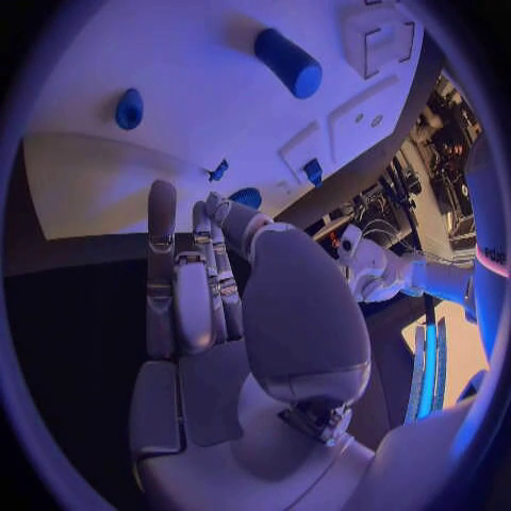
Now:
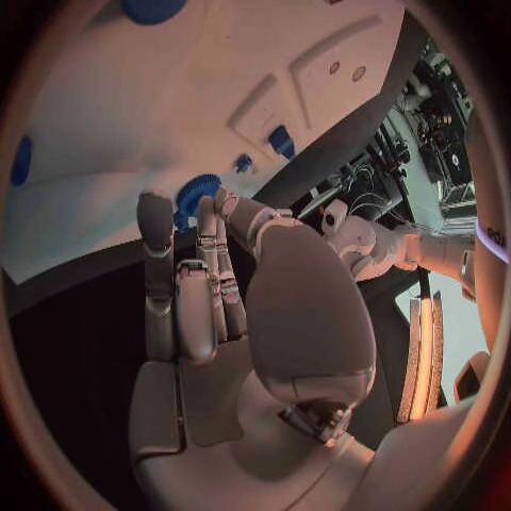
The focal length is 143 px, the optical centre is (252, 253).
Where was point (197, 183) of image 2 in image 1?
[241, 195]
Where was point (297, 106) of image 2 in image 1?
[328, 145]
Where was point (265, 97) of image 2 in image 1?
[309, 137]
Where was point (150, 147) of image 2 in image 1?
[222, 156]
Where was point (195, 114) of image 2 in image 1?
[260, 140]
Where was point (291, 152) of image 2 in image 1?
[319, 180]
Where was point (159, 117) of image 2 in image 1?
[236, 136]
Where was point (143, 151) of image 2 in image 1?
[216, 158]
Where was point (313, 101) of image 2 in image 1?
[340, 142]
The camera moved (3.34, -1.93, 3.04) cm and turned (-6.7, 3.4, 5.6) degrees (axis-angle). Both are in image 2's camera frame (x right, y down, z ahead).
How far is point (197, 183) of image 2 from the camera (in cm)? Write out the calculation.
In image 1: (241, 195)
Lens distortion: too large to triangulate
Depth ≈ 14.4 cm
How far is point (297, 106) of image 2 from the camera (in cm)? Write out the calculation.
In image 1: (328, 145)
Lens distortion: too large to triangulate
Depth ≈ 11.8 cm
